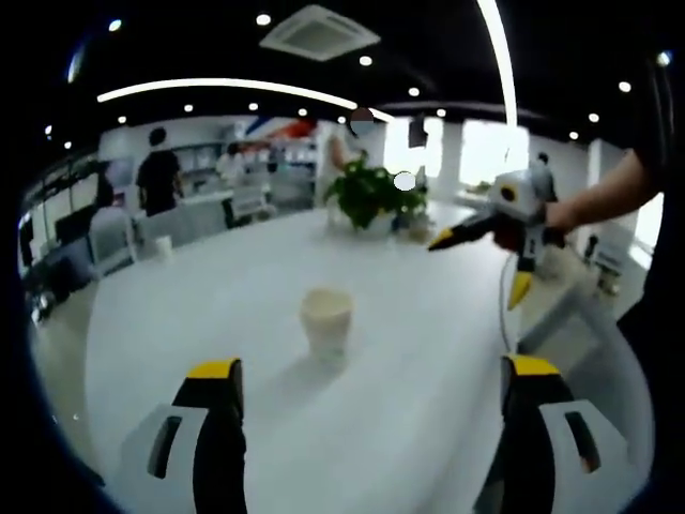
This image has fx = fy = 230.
### Please compare pixel <285, 441> and pixel <329, 419> and say which is nearer to the camera.
Pixel <285, 441>.

### What's the range from the camera to pixel <311, 122>? In metres, please. A rough figure will do.
Approx. 4.9 m.

### I'd like the distance from the camera to pixel <445, 118>. In metres, please. A rough figure will do.
Approx. 4.3 m.

### What's the distance to pixel <192, 169> from the camera position? In metres, please. A rough figure will do.
Approx. 3.2 m.

### Using depth, how far is pixel <375, 160> from pixel <285, 441>? In metres, please. A rough figure will do.
Approx. 6.0 m.

### Pixel <375, 160> and pixel <261, 275>: which one is nearer to the camera?
Pixel <261, 275>.

